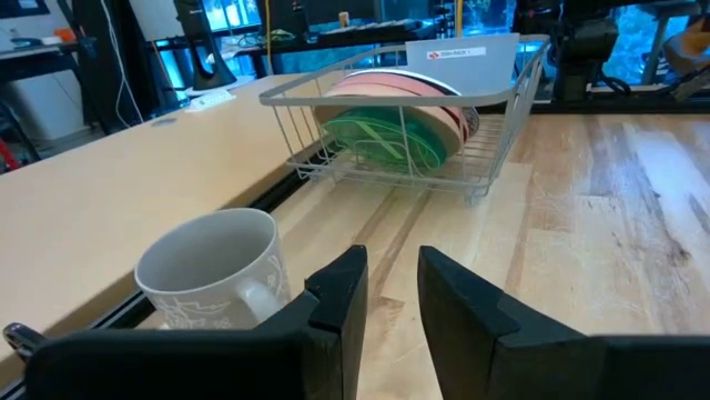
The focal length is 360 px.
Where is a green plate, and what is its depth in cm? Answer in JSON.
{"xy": [366, 128], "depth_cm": 42.6}
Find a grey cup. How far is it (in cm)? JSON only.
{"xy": [211, 272], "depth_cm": 29.9}
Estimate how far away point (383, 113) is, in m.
0.402
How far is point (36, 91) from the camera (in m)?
3.824
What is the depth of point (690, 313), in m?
0.250
